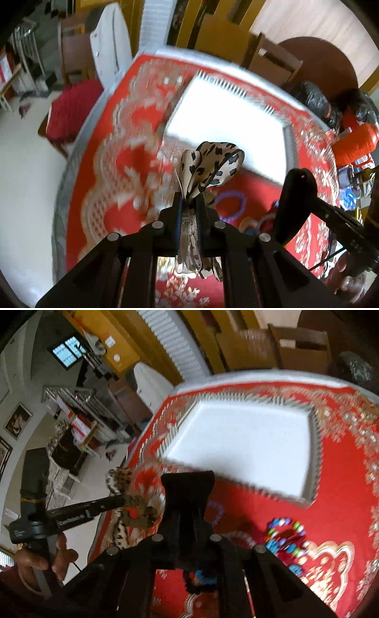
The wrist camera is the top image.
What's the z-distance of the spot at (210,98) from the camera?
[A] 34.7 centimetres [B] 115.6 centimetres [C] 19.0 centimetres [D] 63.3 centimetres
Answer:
[A]
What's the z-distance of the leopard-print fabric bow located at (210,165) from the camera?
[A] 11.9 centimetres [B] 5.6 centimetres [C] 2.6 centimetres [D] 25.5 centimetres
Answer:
[A]
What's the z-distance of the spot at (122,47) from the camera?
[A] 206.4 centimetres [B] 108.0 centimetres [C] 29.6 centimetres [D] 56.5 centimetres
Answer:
[D]
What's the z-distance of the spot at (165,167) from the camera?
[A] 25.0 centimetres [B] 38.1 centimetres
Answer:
[A]
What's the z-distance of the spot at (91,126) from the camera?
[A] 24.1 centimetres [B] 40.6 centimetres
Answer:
[A]
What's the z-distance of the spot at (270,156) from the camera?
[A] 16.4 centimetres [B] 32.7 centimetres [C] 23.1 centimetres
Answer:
[B]
